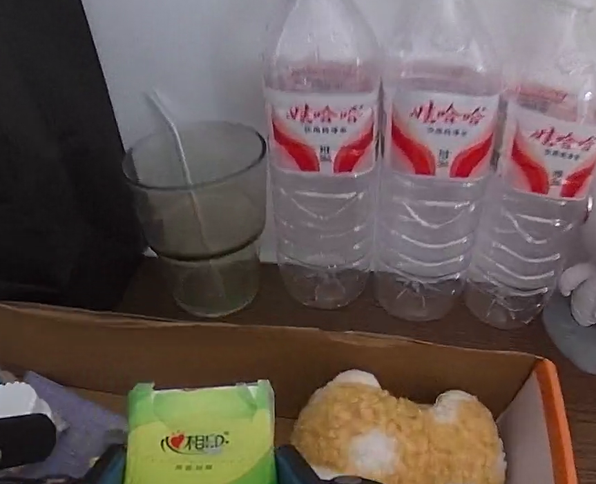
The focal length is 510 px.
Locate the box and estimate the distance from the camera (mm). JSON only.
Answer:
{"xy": [553, 432], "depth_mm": 188}

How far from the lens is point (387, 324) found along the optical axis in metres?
0.331

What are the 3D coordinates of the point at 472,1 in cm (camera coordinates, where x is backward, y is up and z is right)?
(-23.6, 12.6, 9.4)

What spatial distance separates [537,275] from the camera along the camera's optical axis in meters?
0.293

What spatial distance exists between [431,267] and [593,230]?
0.104 m

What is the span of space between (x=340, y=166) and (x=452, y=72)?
0.259ft

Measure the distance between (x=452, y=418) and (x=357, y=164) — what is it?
0.449 feet

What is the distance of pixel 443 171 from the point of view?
26.3 centimetres

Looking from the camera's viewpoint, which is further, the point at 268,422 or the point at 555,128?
the point at 555,128

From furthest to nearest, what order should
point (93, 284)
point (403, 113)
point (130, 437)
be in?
point (93, 284) → point (403, 113) → point (130, 437)

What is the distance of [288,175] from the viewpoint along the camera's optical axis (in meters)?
0.281

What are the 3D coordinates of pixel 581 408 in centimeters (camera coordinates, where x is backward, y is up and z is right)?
(-27.4, -9.2, 18.2)

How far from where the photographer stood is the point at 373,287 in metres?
0.341

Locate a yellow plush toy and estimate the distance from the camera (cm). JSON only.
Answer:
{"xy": [401, 439], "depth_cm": 20.0}

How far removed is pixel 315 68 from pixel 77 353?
197 millimetres

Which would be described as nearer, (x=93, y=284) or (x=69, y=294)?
(x=69, y=294)

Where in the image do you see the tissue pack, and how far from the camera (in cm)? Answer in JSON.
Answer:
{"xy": [199, 473], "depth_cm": 12.5}

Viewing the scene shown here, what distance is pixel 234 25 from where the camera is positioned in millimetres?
285

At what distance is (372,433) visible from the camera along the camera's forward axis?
0.659 feet

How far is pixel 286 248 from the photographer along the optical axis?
0.315 meters
